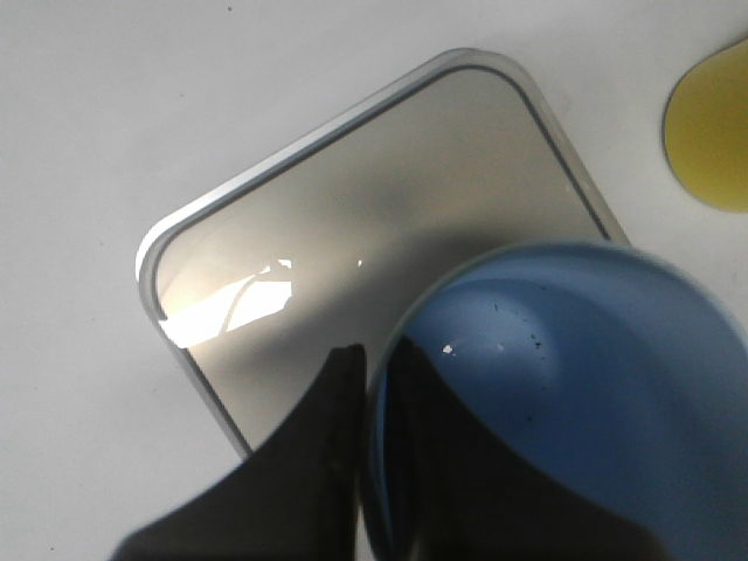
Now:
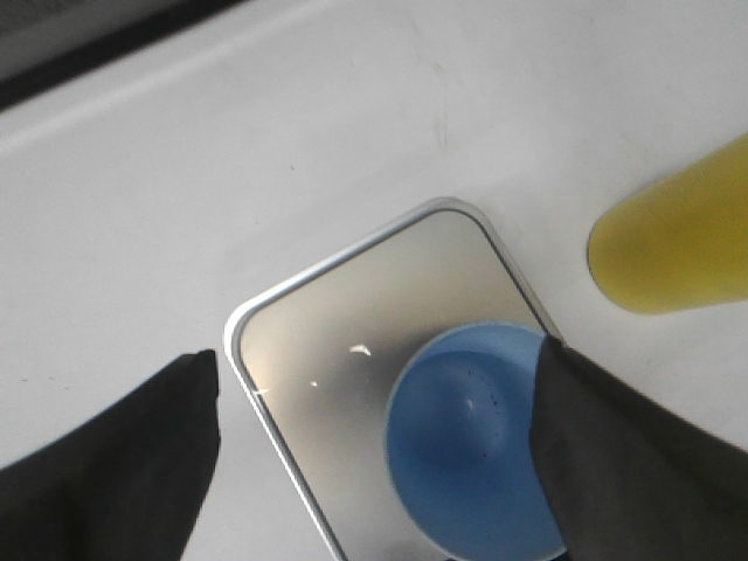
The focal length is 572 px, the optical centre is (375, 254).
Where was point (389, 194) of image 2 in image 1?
[378, 46]
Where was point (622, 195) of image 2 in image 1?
[711, 43]
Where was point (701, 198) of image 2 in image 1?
out of view
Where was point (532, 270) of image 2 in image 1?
[583, 155]
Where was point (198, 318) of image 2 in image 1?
[106, 237]
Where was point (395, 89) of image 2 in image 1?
out of view
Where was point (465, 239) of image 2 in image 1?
[498, 109]
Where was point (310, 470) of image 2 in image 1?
hidden
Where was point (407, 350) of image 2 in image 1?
[412, 280]
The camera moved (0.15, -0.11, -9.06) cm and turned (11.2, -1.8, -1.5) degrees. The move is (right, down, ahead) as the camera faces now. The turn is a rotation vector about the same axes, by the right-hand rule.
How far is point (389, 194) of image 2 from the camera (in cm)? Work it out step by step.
Match in image 1: (378, 46)
Lens distortion: small
With the camera's turn undone = (378, 46) rotated by (-11.2, 1.8, 1.5) degrees = (399, 166)
Parallax in y = 166 - 194 = -28 px
Pixels from centre = 166 - 254 = -88 px
Depth = (focal length * move down - pixels from centre * move ahead) / parallax = (572 * (-0.11) - (-88) * (-9.06)) / (-28) = (-62.92 - 797.28) / (-28) = -860.2 / (-28) = 30.7 cm
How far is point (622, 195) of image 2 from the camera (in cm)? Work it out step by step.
Match in image 1: (711, 43)
Lens distortion: small
With the camera's turn undone = (711, 43) rotated by (-11.2, 1.8, 1.5) degrees = (722, 169)
Parallax in x = 722 - 622 = 100 px
Pixels from centre = 722 - 375 = 347 px
Depth = (focal length * move right - pixels from centre * move ahead) / parallax = (572 * 0.15 - 347 * (-9.06)) / 100 = (85.8 - (-3143.82)) / 100 = 3229.62 / 100 = 32.3 cm
